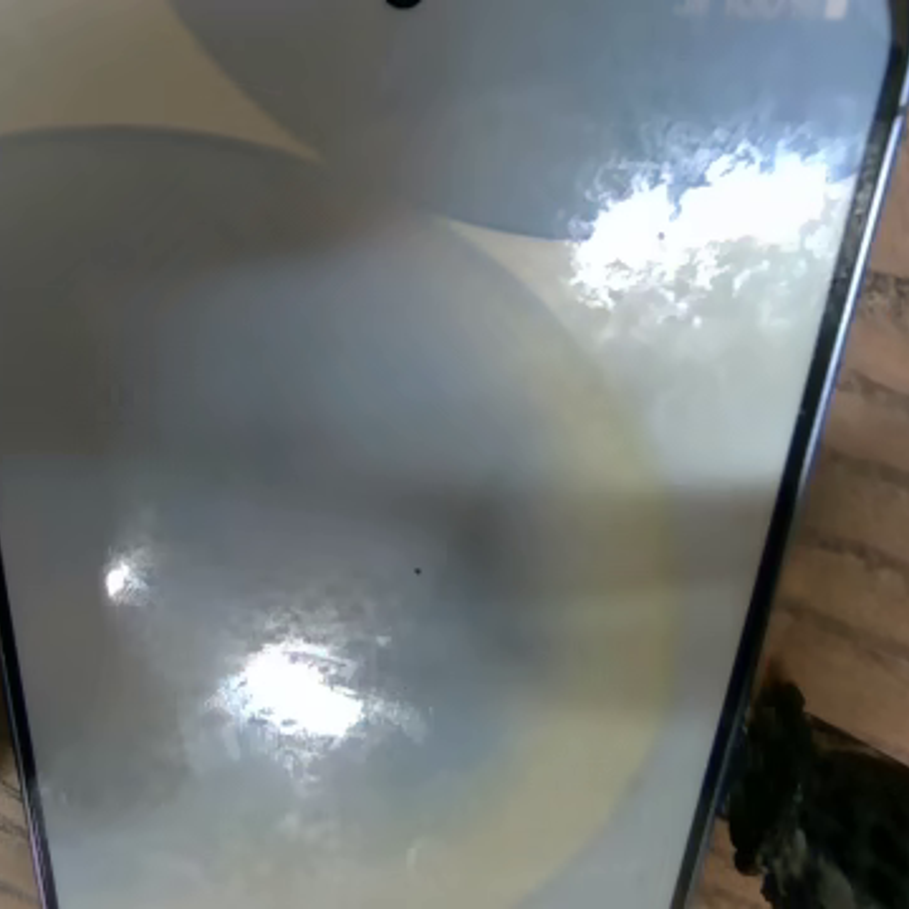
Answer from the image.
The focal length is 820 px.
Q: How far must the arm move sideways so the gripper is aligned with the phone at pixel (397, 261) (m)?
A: 0.003m to the right.
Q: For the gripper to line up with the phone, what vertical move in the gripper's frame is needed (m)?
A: 0.057m up.
